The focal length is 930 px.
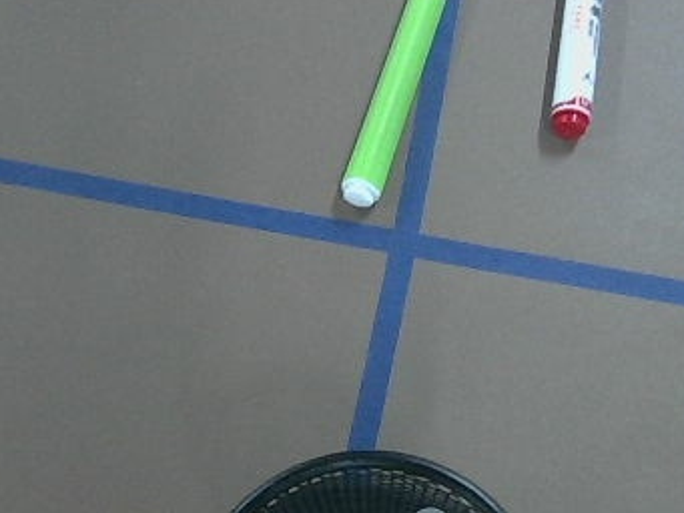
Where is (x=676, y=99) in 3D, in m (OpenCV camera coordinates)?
(0.137, -0.064, 0.380)

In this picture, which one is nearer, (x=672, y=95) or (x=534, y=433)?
(x=534, y=433)

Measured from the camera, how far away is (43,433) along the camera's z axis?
0.34 meters

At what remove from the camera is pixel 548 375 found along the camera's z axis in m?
0.34

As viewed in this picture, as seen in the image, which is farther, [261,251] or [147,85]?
[147,85]

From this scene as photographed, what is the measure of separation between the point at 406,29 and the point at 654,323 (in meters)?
0.15

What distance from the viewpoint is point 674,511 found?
12.40 inches

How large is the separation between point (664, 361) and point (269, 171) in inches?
6.63

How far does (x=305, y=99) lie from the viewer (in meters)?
0.39

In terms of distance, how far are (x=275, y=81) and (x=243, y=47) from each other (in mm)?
21

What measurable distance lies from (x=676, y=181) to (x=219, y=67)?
0.625 feet

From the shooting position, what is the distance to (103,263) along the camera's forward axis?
36.0 cm

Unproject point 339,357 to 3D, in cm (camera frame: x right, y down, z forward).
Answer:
(-0.1, 3.7, 34.2)

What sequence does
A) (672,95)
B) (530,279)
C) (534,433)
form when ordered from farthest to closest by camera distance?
(672,95)
(530,279)
(534,433)

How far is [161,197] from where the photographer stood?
1.217ft

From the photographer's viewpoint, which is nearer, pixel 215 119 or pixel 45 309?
pixel 45 309

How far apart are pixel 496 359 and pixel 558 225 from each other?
0.06 m

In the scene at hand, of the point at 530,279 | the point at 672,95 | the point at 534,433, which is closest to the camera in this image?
the point at 534,433

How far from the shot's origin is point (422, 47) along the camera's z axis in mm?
384

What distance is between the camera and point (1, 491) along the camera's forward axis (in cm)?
32.7

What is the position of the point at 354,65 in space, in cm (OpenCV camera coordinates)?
(0.5, -7.9, 39.2)

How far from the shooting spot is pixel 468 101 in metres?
0.38

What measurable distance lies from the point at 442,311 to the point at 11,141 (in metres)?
0.18
